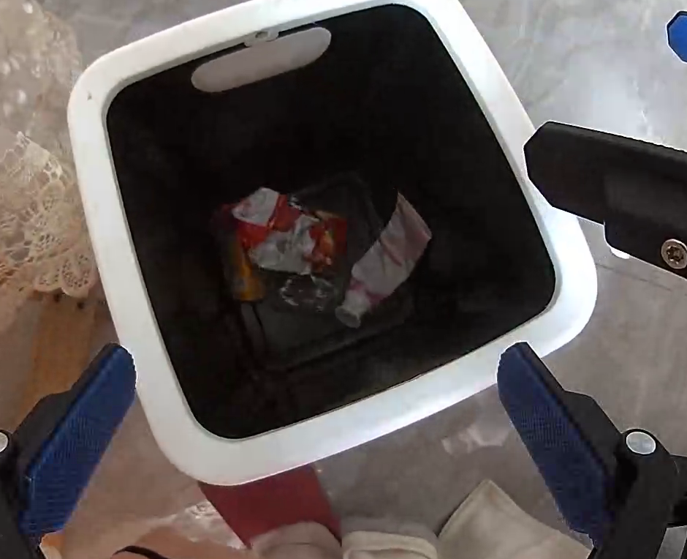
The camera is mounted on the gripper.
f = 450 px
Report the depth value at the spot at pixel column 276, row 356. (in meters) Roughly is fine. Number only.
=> 0.42
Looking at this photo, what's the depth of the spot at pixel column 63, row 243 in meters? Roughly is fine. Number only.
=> 0.18
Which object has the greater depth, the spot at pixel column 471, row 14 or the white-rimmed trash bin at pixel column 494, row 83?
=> spot at pixel column 471, row 14
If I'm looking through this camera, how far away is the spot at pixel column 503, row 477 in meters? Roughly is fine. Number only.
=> 0.45
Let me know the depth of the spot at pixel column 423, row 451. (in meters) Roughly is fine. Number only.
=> 0.45
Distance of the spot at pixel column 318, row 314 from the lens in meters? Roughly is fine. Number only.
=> 0.42
